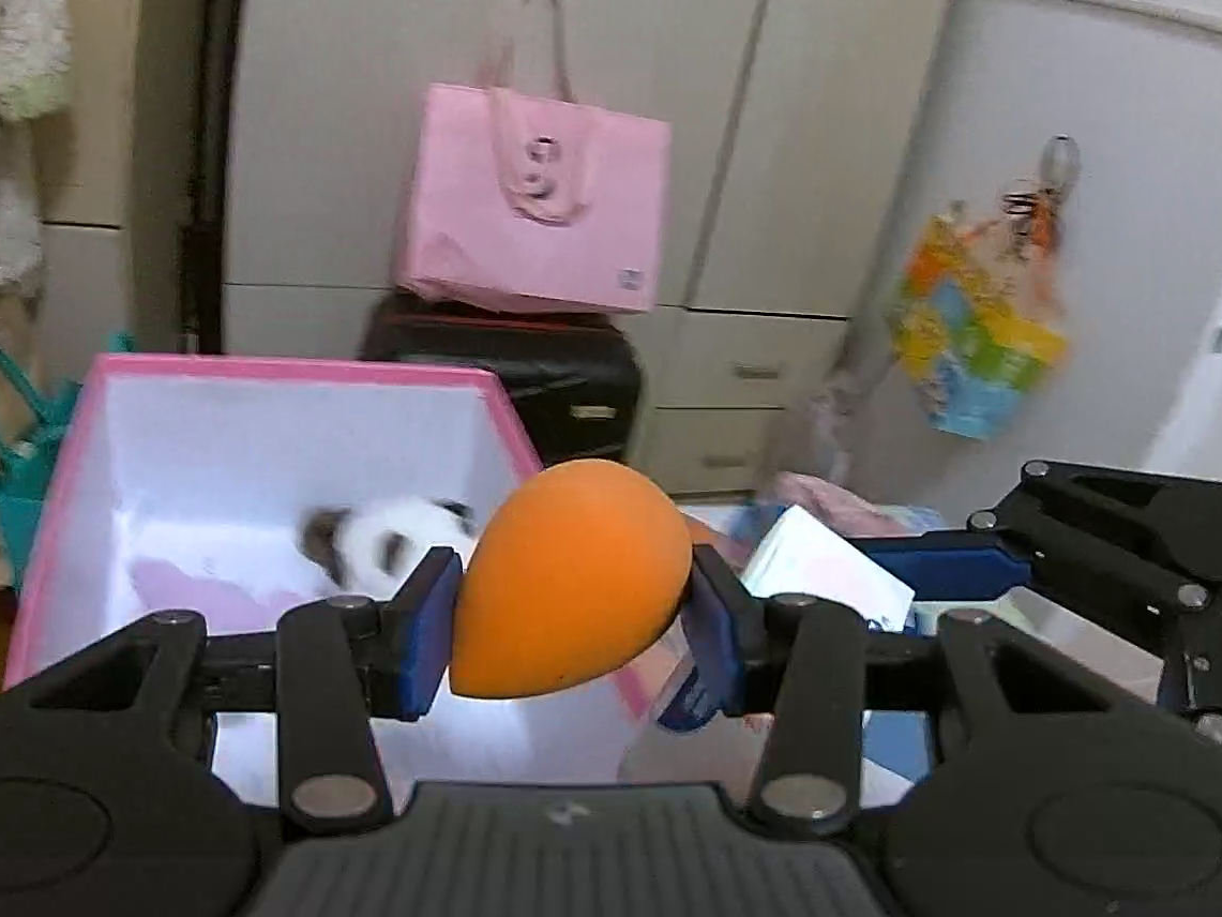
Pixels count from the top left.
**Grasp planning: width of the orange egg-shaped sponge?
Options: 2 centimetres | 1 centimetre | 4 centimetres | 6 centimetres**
4 centimetres

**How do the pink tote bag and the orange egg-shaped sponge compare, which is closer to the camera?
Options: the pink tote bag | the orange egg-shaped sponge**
the orange egg-shaped sponge

